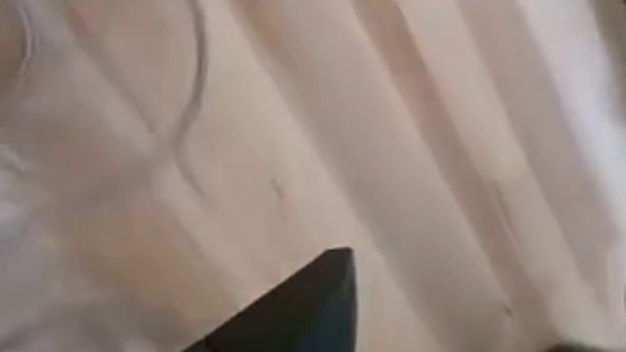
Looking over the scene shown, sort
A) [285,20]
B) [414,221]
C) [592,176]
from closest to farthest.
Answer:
[285,20] → [414,221] → [592,176]

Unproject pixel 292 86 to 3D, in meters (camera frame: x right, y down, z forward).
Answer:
(-0.007, -0.034, 0.268)

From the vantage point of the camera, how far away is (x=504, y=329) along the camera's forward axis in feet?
1.109

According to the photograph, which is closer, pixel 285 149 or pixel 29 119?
pixel 29 119

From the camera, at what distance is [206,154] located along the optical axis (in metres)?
0.258

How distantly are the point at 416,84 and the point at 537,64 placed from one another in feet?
0.228

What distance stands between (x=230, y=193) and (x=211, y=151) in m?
0.017

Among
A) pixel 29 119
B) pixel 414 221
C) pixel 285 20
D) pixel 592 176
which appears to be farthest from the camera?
pixel 592 176

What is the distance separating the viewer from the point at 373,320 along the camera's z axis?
30.1 centimetres

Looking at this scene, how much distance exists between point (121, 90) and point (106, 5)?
2.7 cm

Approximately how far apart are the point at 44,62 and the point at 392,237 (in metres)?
0.148

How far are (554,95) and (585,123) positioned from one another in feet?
0.089

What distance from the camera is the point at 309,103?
0.894 ft

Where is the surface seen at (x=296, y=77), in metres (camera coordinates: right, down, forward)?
(-0.005, -0.037, 0.268)

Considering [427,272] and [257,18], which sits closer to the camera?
[257,18]

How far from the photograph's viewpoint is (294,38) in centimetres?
26.5

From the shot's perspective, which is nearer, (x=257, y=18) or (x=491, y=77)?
(x=257, y=18)

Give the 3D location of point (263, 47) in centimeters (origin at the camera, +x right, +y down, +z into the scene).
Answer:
(-1.7, -4.7, 26.1)

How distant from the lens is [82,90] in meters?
0.237

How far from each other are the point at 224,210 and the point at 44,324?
2.65 inches

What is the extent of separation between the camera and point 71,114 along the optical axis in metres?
0.237

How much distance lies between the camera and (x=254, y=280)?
27.4cm

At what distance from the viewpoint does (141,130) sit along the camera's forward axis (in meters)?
0.247
